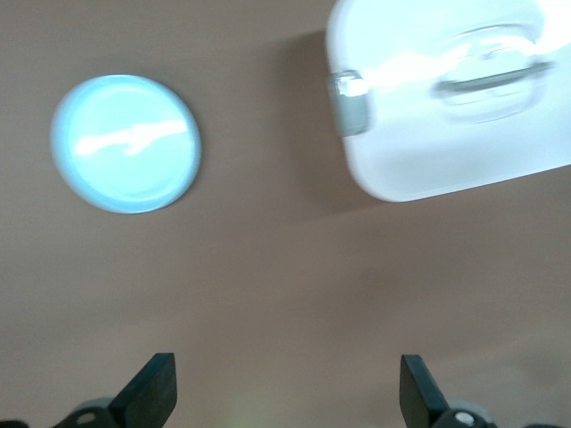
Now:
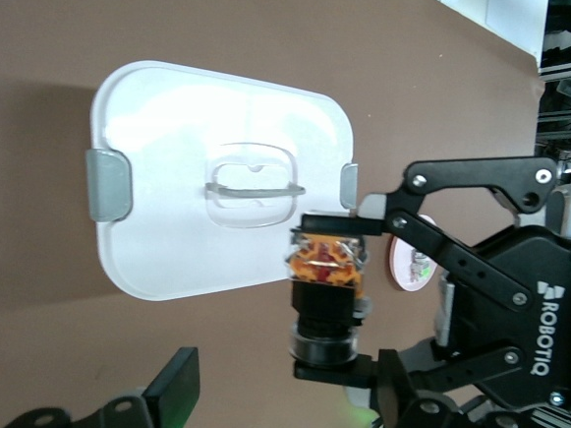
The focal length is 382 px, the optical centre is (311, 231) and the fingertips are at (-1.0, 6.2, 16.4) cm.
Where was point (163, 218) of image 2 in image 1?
[400, 125]
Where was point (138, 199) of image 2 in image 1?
[375, 110]
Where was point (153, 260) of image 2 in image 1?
[396, 164]
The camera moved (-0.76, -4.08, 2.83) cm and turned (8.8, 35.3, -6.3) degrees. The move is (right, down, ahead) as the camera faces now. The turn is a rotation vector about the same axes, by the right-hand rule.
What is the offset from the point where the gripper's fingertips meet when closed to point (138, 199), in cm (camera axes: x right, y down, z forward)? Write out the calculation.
In image 1: (375, 110)
Lens distortion: small
With the camera's turn undone = (375, 110) rotated by (-8.8, -35.3, 6.3) degrees = (140, 161)
Shift in y = 161 - 199 = -38 px
Pixels from centre = 161 - 231 = -70 px
Depth = (focal length · move down - pixels from centre · move ahead) / shift = (382 · (-4.08) - (-70) · 2.83) / (-38) = (-1558.56 - (-198.1)) / (-38) = -1360.46 / (-38) = 35.8 cm
Right of the camera ≈ -16.4 cm
Down from the camera ≈ -3.0 cm
From the fingertips = (right, down, depth) - fingertips = (-16.4, -3.0, 35.8) - (-1.0, 6.2, 16.4) = (-15.4, -9.2, 19.4) cm
Between the fingers? no
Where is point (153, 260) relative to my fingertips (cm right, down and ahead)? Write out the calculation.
In image 1: (396, 164)
Lens distortion: small
With the camera's turn undone = (396, 164) rotated by (-8.8, -35.3, 6.3) degrees = (155, 220)
Shift in y = 220 - 260 = -40 px
Pixels from centre = 220 - 231 = -11 px
Depth = (focal length · move down - pixels from centre · move ahead) / shift = (382 · (-4.08) - (-11) · 2.83) / (-40) = (-1558.56 - (-31.13)) / (-40) = -1527.43 / (-40) = 38.2 cm
Right of the camera = (x - centre x) · depth / focal length = (153 - 311) · 38.2 / 382 = -15.8 cm
Down from the camera = (y - centre y) · depth / focal length = (260 - 231) · 38.2 / 382 = 2.9 cm
From the fingertips = (right, down, depth) - fingertips = (-15.8, 2.9, 38.2) - (-1.0, 6.2, 16.4) = (-14.8, -3.3, 21.8) cm
Between the fingers? no
